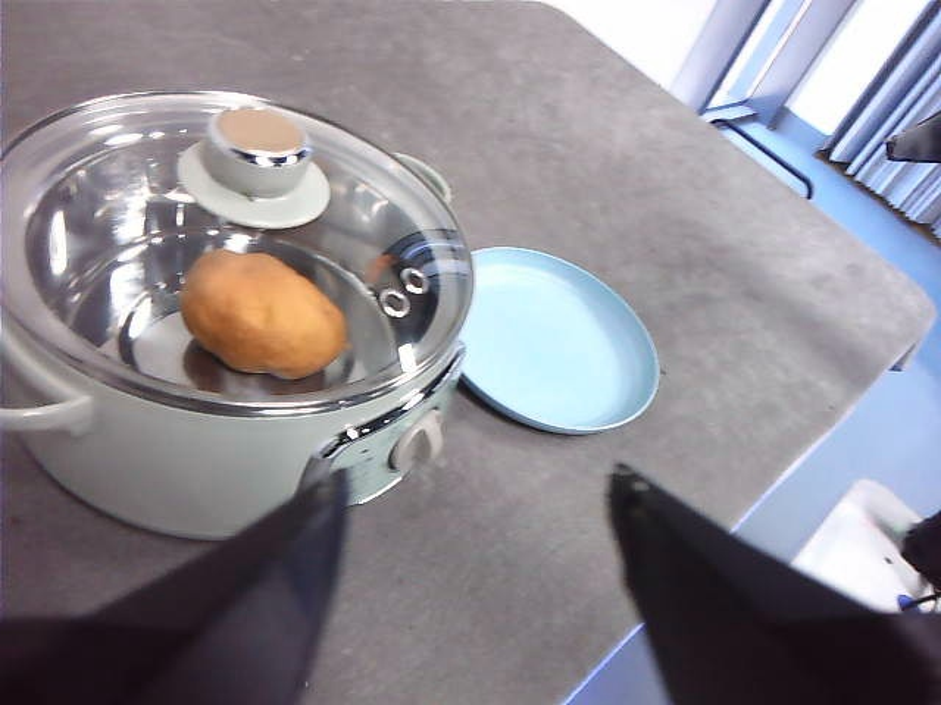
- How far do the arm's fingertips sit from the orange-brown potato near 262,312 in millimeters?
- 258 millimeters
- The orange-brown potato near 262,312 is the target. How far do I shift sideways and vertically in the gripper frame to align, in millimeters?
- left 117 millimeters, down 33 millimeters
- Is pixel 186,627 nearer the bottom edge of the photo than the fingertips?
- yes
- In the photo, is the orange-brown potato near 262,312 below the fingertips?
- no
